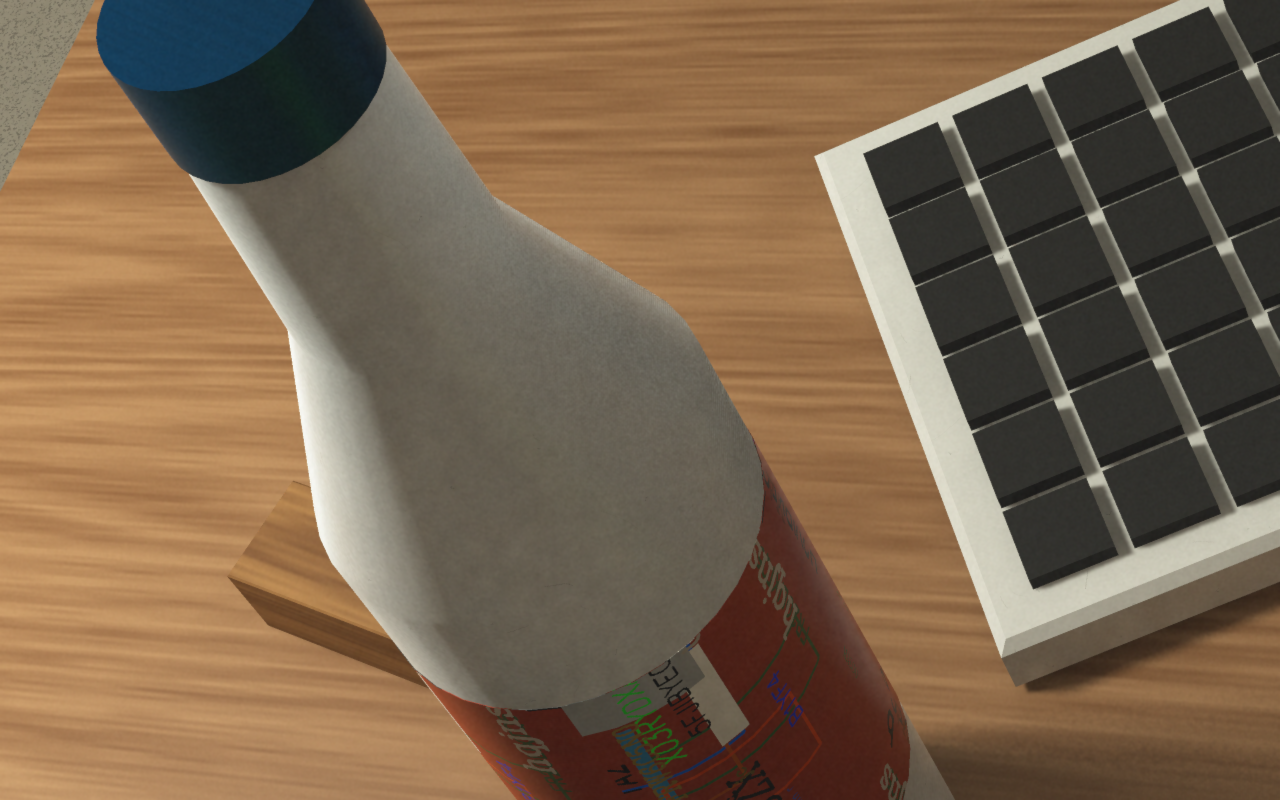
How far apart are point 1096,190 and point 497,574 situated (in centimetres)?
21.1

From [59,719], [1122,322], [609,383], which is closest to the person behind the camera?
[609,383]

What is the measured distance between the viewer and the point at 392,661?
22.81 inches

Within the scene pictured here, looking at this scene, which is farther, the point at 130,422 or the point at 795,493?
the point at 130,422

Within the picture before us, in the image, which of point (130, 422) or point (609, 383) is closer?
point (609, 383)

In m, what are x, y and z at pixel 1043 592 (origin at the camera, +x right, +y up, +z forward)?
(0.070, -0.034, 0.529)

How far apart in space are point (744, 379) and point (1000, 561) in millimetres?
84

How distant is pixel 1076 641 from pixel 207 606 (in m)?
0.185

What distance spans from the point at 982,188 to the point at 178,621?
184 millimetres

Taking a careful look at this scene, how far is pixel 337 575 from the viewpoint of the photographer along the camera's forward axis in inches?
22.87

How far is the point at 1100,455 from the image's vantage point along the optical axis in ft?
1.764

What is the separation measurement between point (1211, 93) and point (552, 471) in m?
0.228

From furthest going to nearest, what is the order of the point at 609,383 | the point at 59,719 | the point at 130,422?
the point at 130,422 > the point at 59,719 > the point at 609,383

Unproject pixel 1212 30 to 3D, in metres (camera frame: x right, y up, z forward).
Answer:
(0.111, 0.072, 0.587)

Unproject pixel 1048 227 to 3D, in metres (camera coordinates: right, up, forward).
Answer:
(0.078, 0.033, 0.576)

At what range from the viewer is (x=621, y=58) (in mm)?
666

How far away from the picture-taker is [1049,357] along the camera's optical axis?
1.832 ft

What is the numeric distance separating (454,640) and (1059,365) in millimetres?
177

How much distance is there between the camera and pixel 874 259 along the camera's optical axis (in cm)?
58.7

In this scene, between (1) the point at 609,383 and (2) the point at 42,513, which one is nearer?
(1) the point at 609,383

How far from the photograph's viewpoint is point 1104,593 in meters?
0.524

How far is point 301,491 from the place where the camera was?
23.51 inches

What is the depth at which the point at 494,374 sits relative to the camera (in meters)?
0.389
